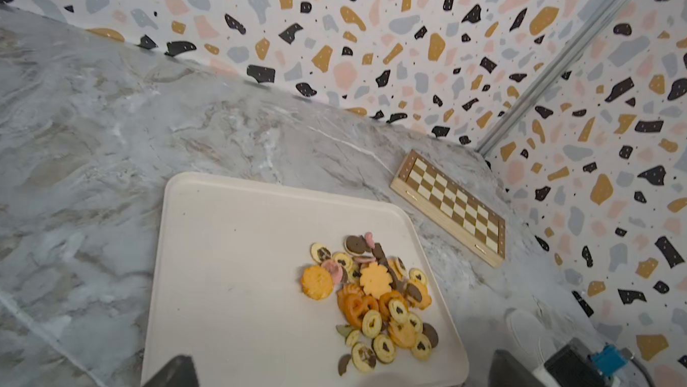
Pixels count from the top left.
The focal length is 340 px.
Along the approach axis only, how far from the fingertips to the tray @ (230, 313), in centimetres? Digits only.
19.1

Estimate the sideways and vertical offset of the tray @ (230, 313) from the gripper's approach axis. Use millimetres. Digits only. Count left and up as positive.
117, -187

